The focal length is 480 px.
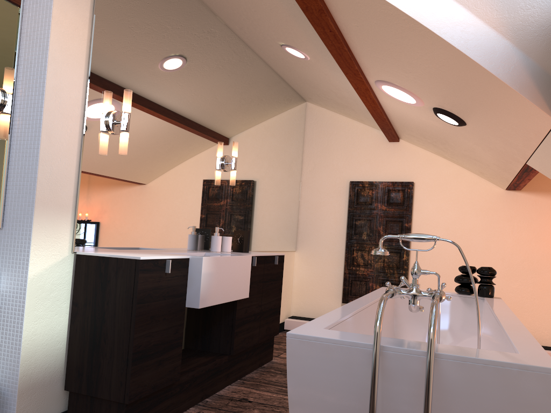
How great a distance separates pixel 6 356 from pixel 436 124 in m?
3.04

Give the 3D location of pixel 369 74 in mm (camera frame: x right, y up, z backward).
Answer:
(606, 976, -3078)

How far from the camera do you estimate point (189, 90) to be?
308cm

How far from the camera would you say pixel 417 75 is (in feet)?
8.57

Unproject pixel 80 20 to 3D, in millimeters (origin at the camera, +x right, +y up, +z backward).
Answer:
(-912, 962, -2237)

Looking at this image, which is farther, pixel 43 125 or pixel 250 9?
pixel 250 9

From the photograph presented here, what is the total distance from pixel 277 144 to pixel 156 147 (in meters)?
1.94

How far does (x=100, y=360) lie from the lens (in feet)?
7.11

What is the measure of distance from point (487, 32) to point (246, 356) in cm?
243

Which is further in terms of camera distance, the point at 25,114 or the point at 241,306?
the point at 241,306

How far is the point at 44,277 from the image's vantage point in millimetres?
2090

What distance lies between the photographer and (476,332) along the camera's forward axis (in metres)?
3.19

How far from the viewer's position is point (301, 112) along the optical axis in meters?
5.16

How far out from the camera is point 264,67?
4200 mm

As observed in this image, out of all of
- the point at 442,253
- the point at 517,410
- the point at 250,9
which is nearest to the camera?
the point at 517,410

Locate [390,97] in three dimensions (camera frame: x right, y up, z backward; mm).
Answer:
(820, 914, -3404)

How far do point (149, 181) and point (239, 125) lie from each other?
4.15 feet

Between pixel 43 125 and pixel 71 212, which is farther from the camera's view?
pixel 71 212

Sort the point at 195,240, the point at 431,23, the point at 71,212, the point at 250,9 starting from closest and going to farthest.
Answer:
the point at 431,23, the point at 71,212, the point at 250,9, the point at 195,240

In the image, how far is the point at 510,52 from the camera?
6.74 ft

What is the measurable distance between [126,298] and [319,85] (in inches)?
109

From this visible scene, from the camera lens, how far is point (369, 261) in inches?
192

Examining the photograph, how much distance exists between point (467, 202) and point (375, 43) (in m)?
2.66
